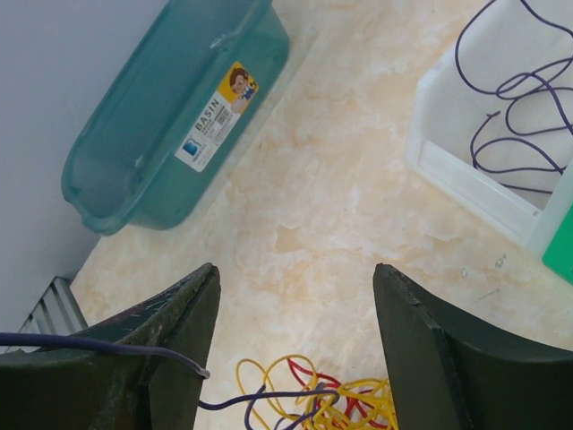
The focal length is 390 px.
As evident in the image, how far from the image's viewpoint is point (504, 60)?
267 mm

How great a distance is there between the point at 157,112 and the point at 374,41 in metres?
0.348

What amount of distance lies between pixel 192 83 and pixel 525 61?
1.527ft

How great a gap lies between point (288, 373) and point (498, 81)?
0.919 ft

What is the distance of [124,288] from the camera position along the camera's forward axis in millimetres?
511

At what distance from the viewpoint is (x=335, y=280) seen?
0.327 meters

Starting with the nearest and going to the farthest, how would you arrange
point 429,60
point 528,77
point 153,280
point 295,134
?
point 528,77 → point 429,60 → point 295,134 → point 153,280

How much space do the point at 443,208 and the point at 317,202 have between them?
4.80 inches

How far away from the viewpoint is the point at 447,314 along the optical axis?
90mm

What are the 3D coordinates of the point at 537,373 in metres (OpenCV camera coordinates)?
(0.031, 0.019, 0.045)

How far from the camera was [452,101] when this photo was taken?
26.7 cm

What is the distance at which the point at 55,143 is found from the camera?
567 mm

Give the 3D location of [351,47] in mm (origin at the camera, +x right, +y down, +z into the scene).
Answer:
(73, -188, 430)

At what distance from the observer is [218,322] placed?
388mm

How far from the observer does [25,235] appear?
1.927 feet

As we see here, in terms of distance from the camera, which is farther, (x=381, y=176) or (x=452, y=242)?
(x=381, y=176)

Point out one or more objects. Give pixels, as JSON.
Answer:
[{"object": "purple strand", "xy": [63, 342]}]

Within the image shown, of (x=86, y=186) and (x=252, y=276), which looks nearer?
(x=252, y=276)
